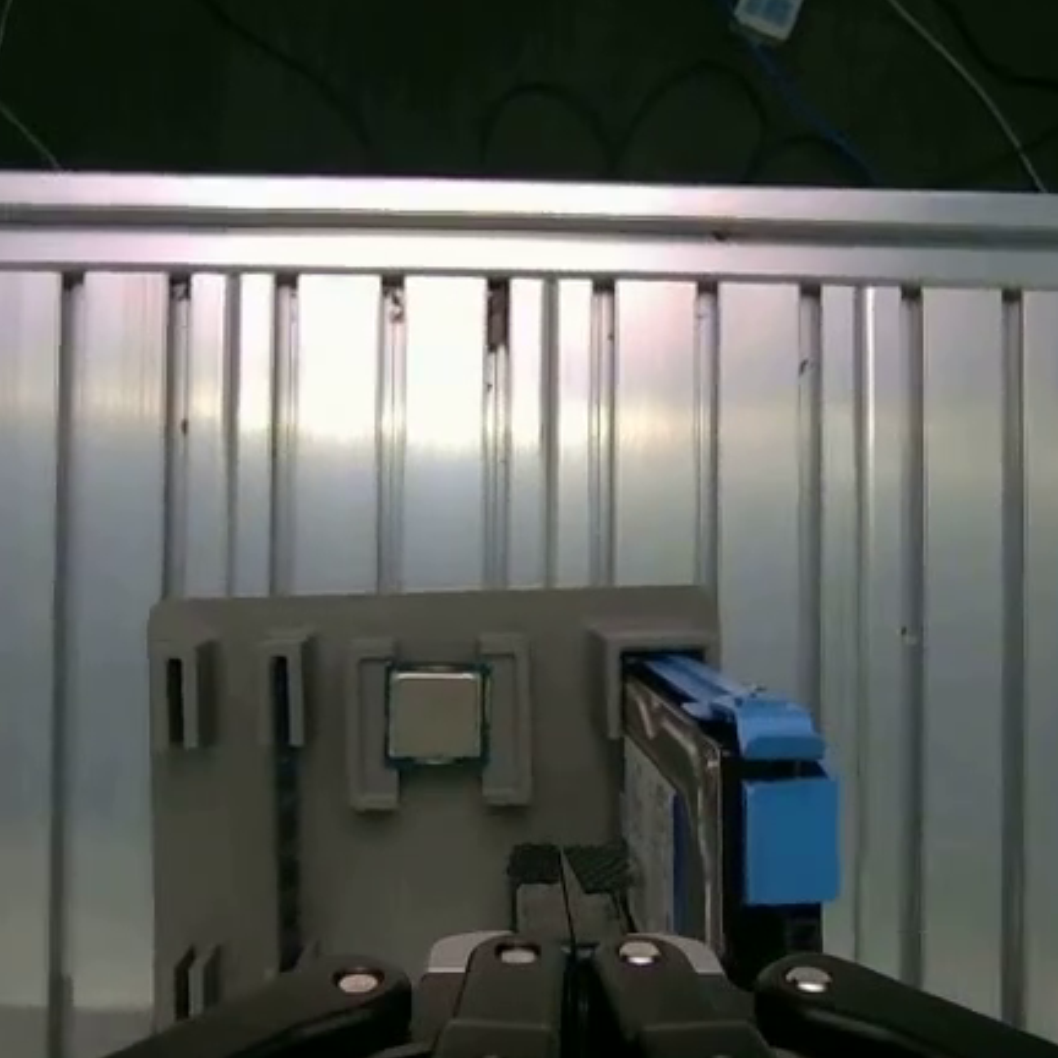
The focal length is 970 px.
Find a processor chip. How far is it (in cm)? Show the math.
Location: (439, 711)
Opposite edges: (435, 669), (435, 765)
Size in pixels = 765 - 669 = 96 px
Actual size ~ 3.4 cm
Depth = focal length * actual size / size in pixels = 970 * 3.4 / 96 = 34.4 cm
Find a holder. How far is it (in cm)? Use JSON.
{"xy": [236, 897], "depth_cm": 35.0}
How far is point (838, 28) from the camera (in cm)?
123.3
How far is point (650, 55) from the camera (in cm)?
122.4
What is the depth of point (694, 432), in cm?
36.9
